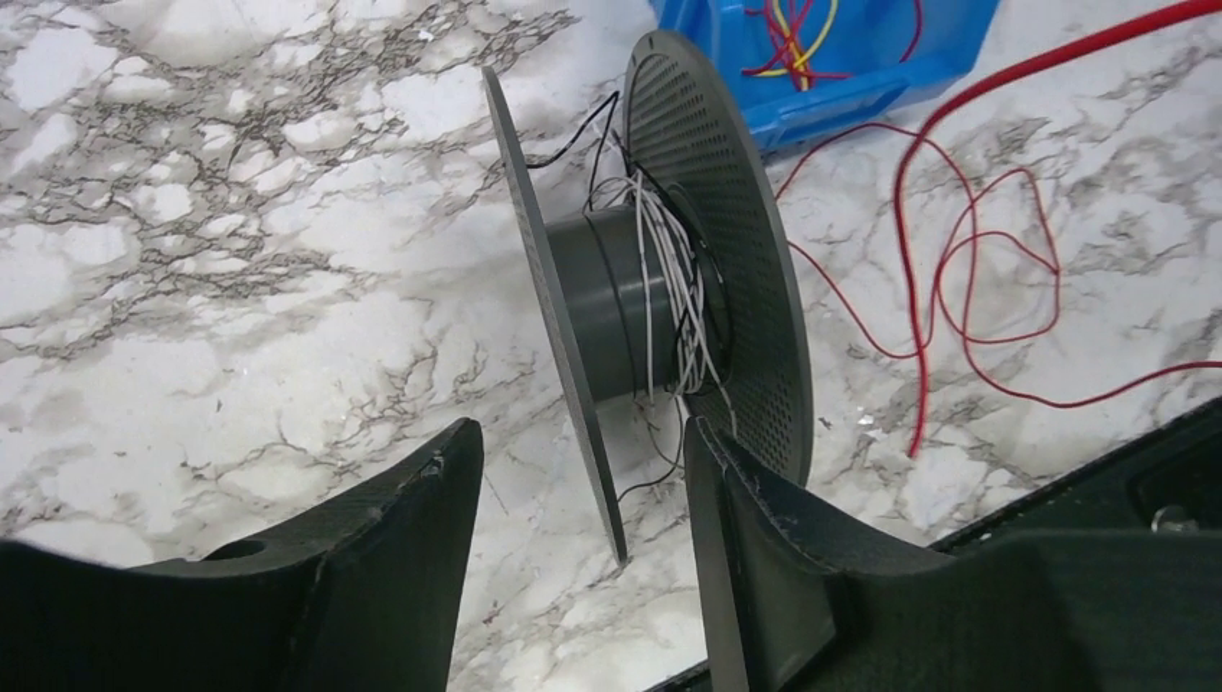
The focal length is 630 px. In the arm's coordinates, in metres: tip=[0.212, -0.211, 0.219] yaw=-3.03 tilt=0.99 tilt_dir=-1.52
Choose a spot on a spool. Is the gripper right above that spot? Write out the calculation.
Spool: pixel (689, 143)
Where the gripper would land: (565, 428)
Gap right in the picture ~ 0.036 m
Gap up in the picture ~ 0.096 m
Picture right, in the arm's axes = (cos(yaw), sin(yaw)) = (cos(-3.03), sin(-3.03)) = (-0.994, -0.111)
Picture up, in the arm's axes = (-sin(yaw), cos(yaw)) = (0.111, -0.994)
Move = gap right * picture right + gap up * picture up = 0.036 * (-0.994, -0.111) + 0.096 * (0.111, -0.994) = (-0.025, -0.099) m
New position = tip + move = (0.212, -0.211) + (-0.025, -0.099) = (0.187, -0.310) m
Length of the move = sqrt((-0.025)**2 + (-0.099)**2) = 0.102 m
Lined up (within 0.02 m)? 0.102 >= 0.02, so no
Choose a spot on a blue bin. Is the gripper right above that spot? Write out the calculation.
Blue bin: pixel (787, 114)
Where the gripper would land: (565, 428)
Gap right in the picture ~ 0.111 m
Gap up in the picture ~ 0.162 m
Picture right, in the arm's axes = (cos(yaw), sin(yaw)) = (cos(-3.03), sin(-3.03)) = (-0.994, -0.111)
Picture up, in the arm's axes = (-sin(yaw), cos(yaw)) = (0.111, -0.994)
Move = gap right * picture right + gap up * picture up = 0.111 * (-0.994, -0.111) + 0.162 * (0.111, -0.994) = (-0.092, -0.173) m
New position = tip + move = (0.212, -0.211) + (-0.092, -0.173) = (0.120, -0.384) m
Length of the move = sqrt((-0.092)**2 + (-0.173)**2) = 0.196 m
Lined up (within 0.02 m)? 0.196 >= 0.02, so no
